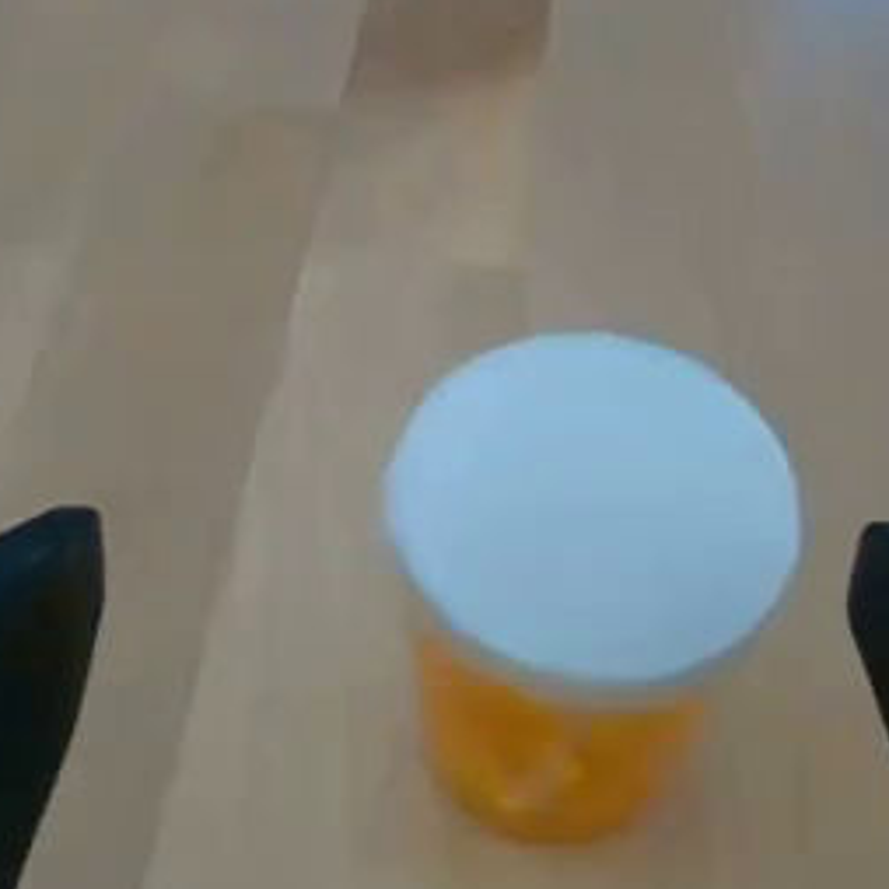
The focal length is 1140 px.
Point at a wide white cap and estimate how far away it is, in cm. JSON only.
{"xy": [589, 481], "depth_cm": 12.8}
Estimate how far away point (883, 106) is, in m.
0.267
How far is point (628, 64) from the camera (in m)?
0.281
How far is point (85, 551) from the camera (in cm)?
10.1
